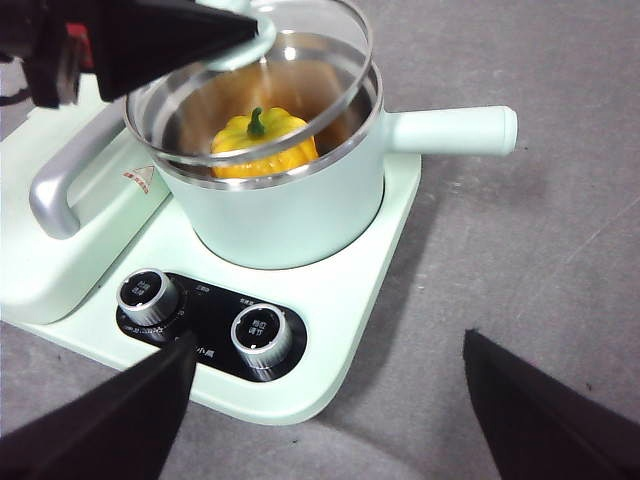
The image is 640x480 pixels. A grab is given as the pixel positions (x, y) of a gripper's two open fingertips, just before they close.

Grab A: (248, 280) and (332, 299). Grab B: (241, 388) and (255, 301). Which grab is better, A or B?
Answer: B

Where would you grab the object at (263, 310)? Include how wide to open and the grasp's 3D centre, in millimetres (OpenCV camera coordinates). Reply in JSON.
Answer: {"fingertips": [[223, 326], [311, 352]], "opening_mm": 59, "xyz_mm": [-37, 60, 271]}

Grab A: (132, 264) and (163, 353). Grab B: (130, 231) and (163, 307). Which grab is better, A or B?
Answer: A

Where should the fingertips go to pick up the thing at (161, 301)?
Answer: [[135, 263], [174, 348]]

